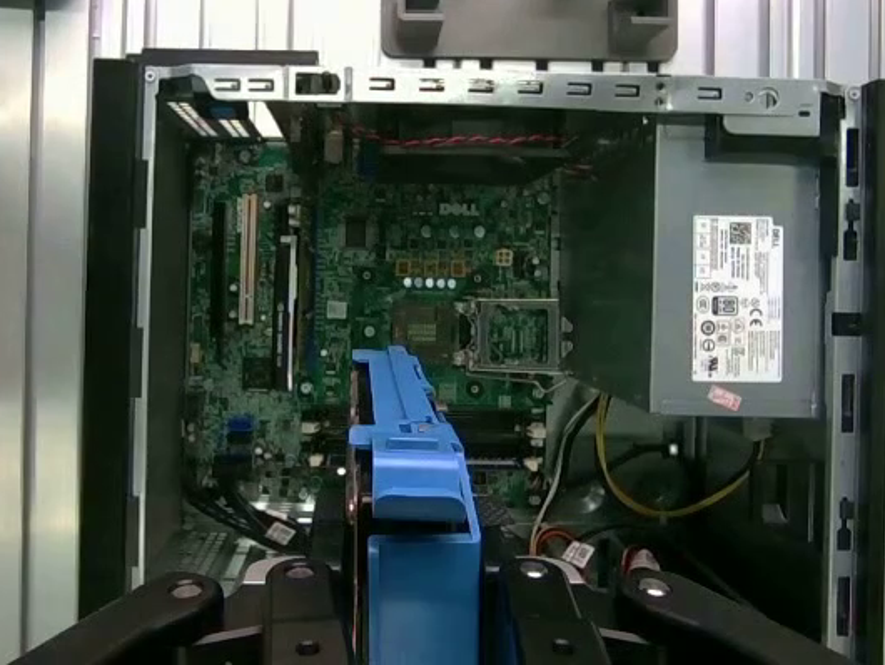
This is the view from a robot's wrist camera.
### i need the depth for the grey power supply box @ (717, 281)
About 30.8 cm

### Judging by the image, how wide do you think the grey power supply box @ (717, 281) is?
About 15.3 cm

